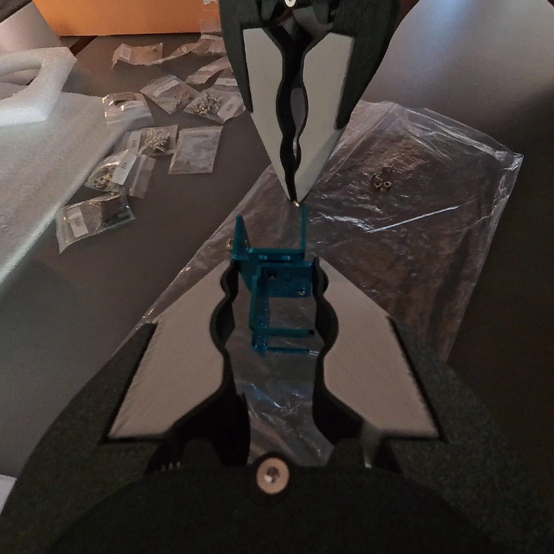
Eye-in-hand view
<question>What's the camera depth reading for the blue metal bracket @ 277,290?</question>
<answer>About 152 mm.</answer>
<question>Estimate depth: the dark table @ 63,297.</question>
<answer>About 205 mm.</answer>
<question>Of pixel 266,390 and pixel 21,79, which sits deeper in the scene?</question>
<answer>Pixel 21,79.</answer>
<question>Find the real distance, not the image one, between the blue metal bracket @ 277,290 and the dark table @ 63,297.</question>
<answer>About 162 mm.</answer>
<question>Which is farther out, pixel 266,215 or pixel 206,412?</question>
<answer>Pixel 266,215.</answer>
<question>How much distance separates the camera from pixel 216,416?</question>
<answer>About 69 mm.</answer>
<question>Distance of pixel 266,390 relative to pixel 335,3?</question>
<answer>About 198 mm.</answer>
